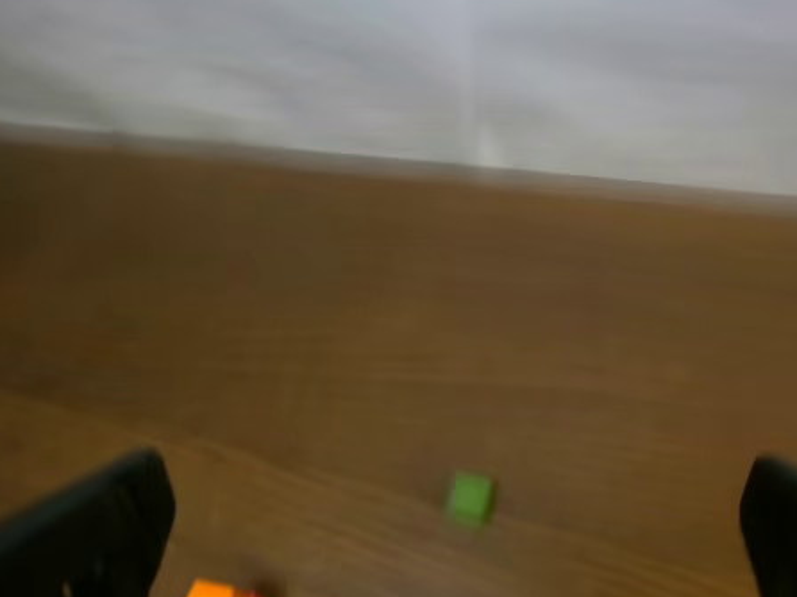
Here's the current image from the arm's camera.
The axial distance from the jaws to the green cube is two hundred thirty-one millimetres.
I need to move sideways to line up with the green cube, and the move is eleven millimetres to the right.
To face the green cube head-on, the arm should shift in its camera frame down.
